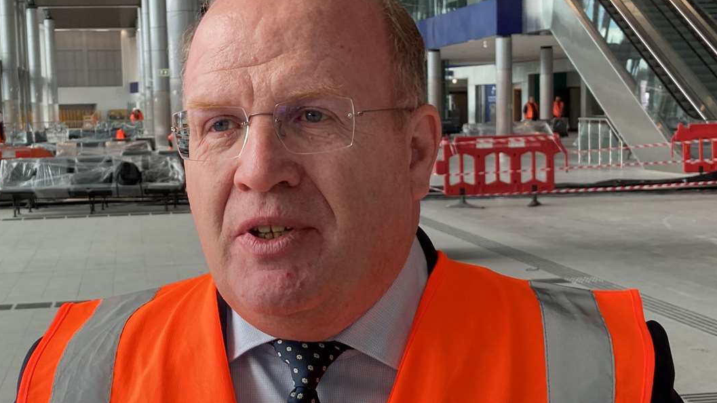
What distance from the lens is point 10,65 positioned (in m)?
48.9

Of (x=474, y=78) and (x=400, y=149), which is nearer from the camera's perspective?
(x=400, y=149)

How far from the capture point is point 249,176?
121 cm

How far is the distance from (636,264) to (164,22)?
29078 mm

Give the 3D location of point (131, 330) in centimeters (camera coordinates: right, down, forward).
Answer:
(-31, 18, 144)

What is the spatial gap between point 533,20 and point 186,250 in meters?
17.1

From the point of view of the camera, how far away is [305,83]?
48.6 inches

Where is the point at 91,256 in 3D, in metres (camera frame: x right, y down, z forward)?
(-2.55, 0.53, 10.11)

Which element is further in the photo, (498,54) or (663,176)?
(498,54)

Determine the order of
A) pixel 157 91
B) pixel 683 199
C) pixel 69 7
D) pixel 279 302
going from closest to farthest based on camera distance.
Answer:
pixel 279 302
pixel 683 199
pixel 157 91
pixel 69 7

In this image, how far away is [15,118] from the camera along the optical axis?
49.1 metres

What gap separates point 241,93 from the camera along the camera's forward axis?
4.09ft

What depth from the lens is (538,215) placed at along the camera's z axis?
43.1 ft

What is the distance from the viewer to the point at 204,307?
1396 mm

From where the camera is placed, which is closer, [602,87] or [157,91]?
[602,87]

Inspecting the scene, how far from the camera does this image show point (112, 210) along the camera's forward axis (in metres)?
15.2

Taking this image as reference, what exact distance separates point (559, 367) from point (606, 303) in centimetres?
14

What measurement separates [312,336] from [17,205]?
571 inches

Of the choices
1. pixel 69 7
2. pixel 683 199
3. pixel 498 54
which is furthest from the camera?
pixel 69 7

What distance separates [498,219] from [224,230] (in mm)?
11662

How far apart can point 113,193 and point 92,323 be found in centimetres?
1437

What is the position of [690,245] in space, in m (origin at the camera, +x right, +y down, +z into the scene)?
(3.04, 0.41, 10.02)

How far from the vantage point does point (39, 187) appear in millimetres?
15075
